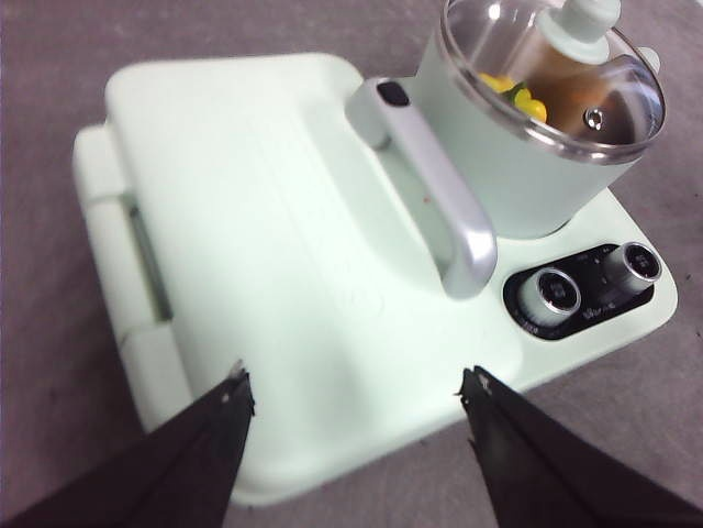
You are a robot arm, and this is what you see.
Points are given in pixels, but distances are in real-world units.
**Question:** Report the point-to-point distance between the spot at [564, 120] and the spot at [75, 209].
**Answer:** 34.0 cm.

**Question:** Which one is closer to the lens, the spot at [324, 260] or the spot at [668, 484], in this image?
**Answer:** The spot at [324, 260].

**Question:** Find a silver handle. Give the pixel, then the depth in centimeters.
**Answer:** [441, 186], 26.0 cm

